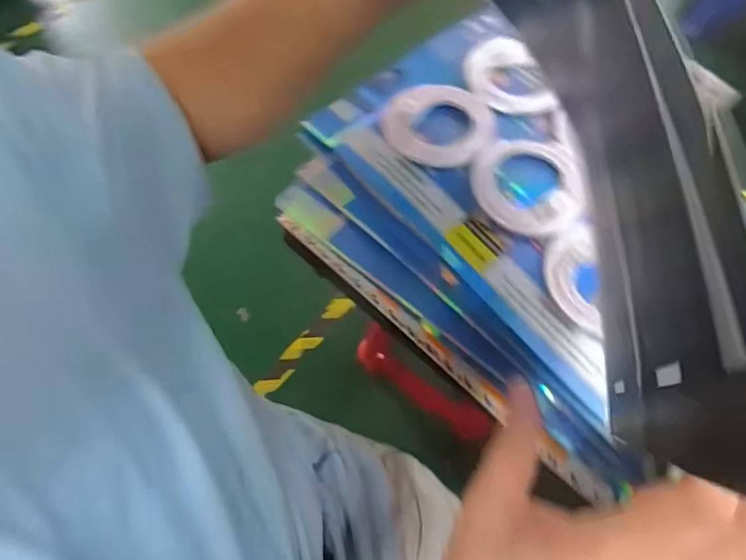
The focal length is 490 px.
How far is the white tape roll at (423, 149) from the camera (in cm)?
62.3
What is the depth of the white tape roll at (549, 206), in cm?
58.6
